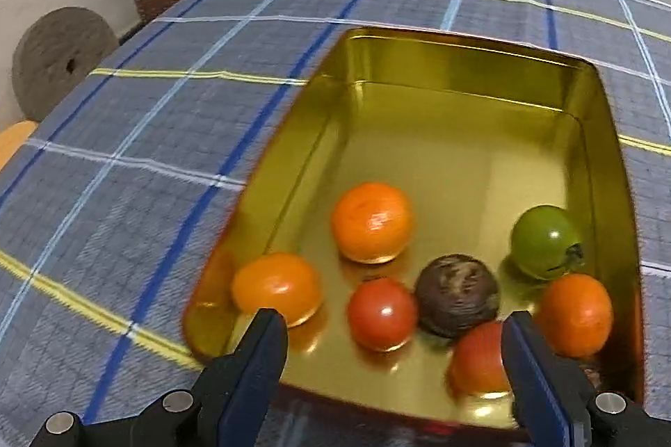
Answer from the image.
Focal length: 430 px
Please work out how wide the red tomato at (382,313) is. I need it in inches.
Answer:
1.2 in
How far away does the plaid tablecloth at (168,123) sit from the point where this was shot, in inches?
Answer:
11.7 in
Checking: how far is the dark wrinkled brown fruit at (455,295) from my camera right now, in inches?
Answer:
7.0 in
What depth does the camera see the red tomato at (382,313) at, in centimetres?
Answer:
17.1 cm
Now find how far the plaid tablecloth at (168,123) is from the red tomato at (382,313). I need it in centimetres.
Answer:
23.7 cm
